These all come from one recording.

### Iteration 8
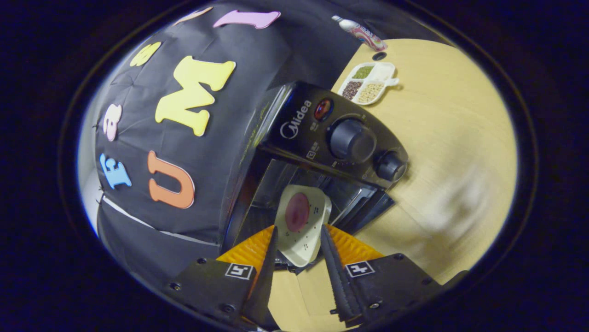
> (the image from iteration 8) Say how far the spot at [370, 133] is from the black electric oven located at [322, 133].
about 4.2 cm

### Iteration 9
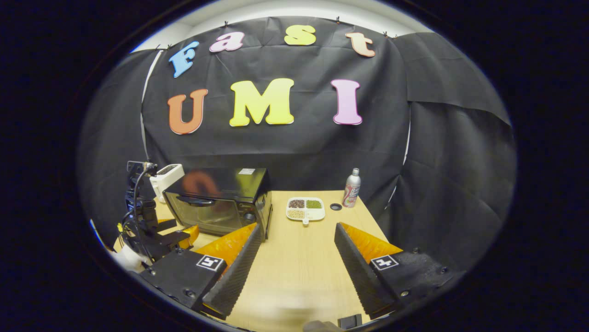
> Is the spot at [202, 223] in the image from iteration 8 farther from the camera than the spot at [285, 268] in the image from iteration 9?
yes
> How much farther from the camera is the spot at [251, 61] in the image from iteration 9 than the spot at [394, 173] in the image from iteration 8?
44.7 cm
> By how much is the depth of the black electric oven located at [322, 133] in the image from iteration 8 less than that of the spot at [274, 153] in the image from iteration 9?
64.2 cm
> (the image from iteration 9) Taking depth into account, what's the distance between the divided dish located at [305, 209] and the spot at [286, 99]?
about 59.0 cm
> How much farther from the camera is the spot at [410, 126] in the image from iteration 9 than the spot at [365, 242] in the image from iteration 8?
46.8 cm
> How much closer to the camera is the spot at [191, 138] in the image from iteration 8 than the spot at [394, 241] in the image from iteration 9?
27.5 cm
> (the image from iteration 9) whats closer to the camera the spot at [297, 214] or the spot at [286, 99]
the spot at [297, 214]
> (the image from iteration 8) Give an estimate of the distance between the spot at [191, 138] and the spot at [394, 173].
about 63.1 cm
